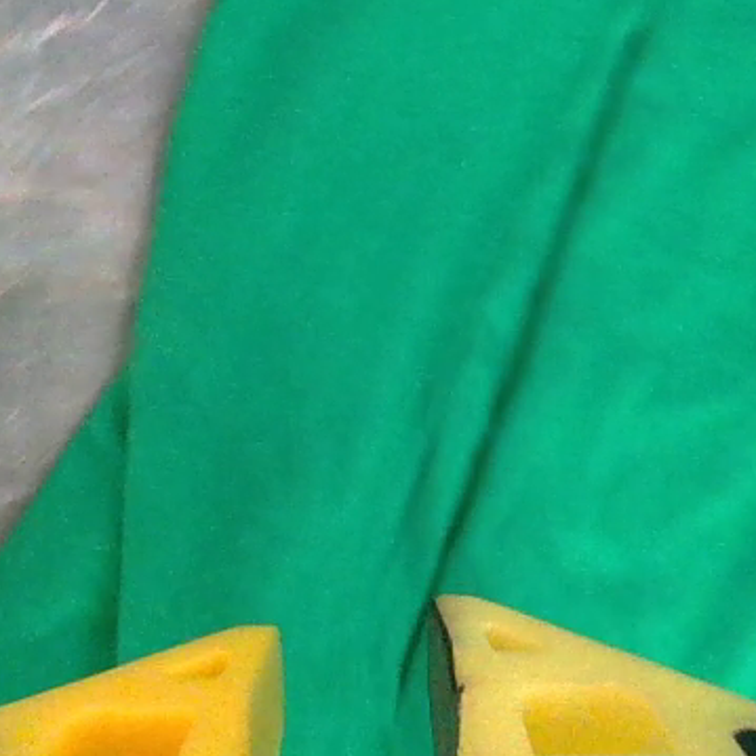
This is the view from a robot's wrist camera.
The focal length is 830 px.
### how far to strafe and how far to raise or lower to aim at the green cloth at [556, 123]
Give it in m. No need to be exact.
right 0.05, up 0.03

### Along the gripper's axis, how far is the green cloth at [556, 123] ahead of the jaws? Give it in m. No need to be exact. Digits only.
0.14

